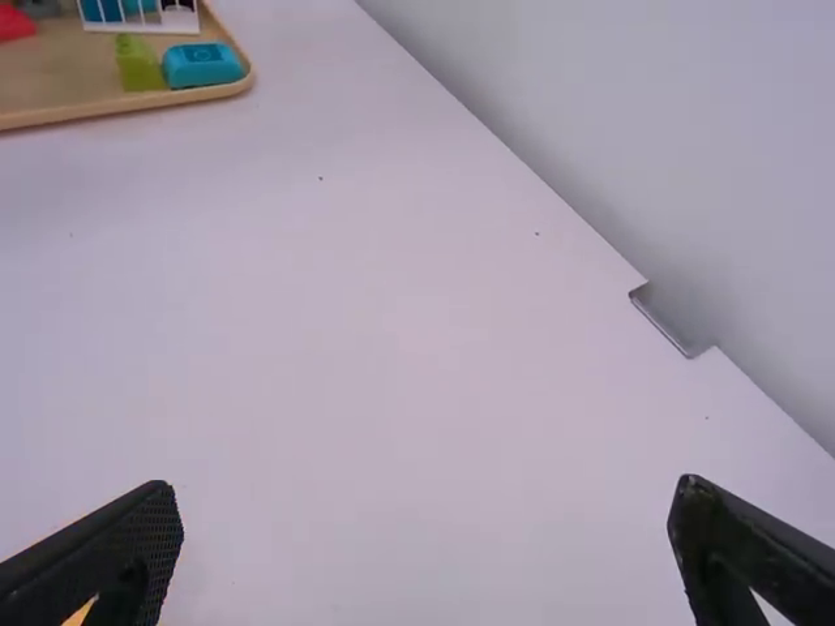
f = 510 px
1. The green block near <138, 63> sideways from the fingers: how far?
Maybe 22.6 cm left.
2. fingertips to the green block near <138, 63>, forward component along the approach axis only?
Around 38.0 cm to go.
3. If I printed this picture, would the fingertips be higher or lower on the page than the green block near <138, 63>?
In the picture, the fingertips appear lower than the green block near <138, 63>.
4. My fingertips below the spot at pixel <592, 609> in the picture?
No.
